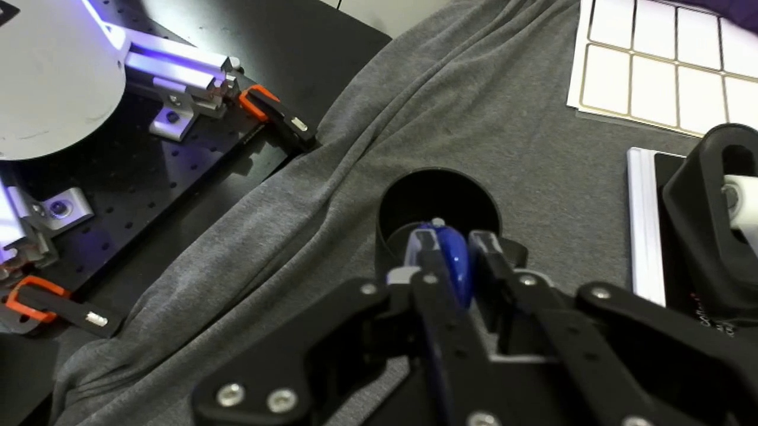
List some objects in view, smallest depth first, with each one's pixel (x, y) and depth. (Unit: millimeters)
orange black clamp: [39, 299]; 334 mm
metal bracket: [28, 225]; 344 mm
metal bracket: [190, 81]; 405 mm
black perforated board: [131, 177]; 406 mm
orange black clamp: [257, 100]; 436 mm
gray cloth: [478, 89]; 462 mm

